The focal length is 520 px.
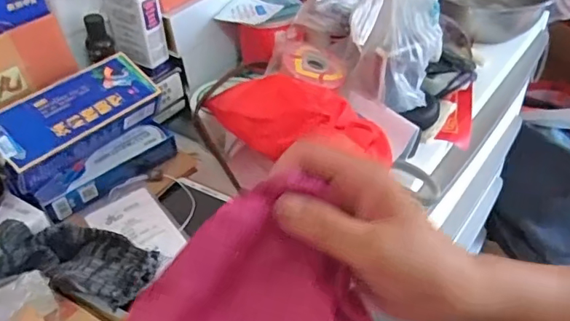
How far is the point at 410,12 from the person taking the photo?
22.66 inches

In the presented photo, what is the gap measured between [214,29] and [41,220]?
1.023ft

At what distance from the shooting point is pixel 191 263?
0.821 feet

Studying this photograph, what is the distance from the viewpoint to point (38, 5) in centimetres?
50.3

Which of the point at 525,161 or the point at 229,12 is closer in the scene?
the point at 229,12

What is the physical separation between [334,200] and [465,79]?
18.74 inches

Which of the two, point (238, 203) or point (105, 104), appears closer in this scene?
point (238, 203)

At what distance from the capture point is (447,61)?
67.5 centimetres

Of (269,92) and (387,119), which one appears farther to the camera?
(387,119)

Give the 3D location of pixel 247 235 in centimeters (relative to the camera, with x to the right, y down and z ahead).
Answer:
(-1.8, 3.8, 25.8)

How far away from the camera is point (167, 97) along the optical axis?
2.105ft

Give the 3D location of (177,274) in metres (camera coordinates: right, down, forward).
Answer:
(-0.051, 0.055, 0.250)

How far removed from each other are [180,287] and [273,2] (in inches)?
19.88

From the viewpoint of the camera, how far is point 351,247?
0.25 m

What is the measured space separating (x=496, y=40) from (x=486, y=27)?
0.04 meters

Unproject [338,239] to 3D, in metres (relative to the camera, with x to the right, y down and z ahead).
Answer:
(0.027, 0.040, 0.254)

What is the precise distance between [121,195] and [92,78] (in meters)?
0.12

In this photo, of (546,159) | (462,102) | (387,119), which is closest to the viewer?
(387,119)

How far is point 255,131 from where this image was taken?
1.670 ft

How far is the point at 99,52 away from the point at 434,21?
1.226 feet

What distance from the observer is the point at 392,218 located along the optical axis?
26.2 centimetres

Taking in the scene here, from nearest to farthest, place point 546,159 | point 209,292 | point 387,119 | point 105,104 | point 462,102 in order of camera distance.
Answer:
point 209,292, point 105,104, point 387,119, point 462,102, point 546,159

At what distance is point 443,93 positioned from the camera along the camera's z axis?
0.68m
